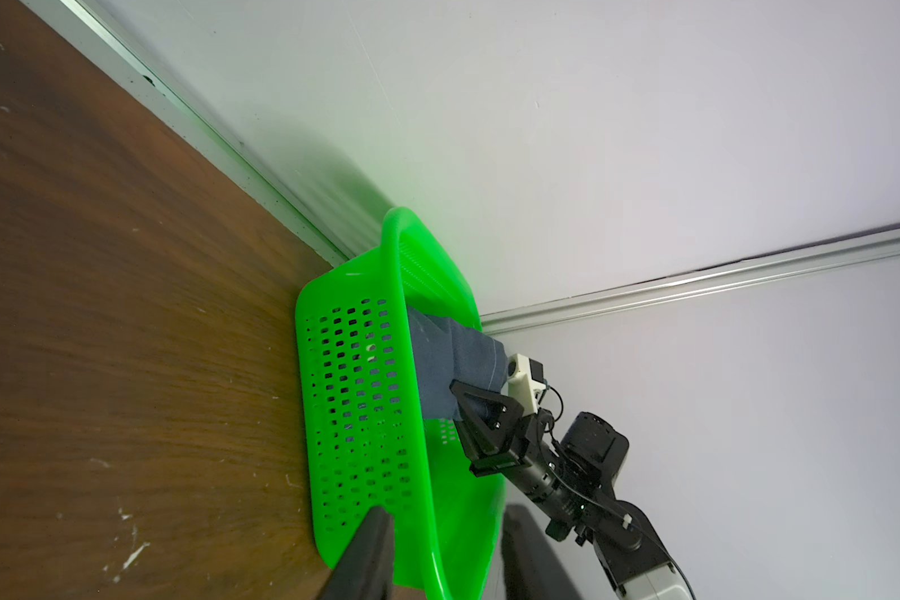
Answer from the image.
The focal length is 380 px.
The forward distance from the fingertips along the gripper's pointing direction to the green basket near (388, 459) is 0.094 m.
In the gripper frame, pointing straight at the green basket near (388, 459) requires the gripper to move down.
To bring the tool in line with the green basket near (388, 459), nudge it left.
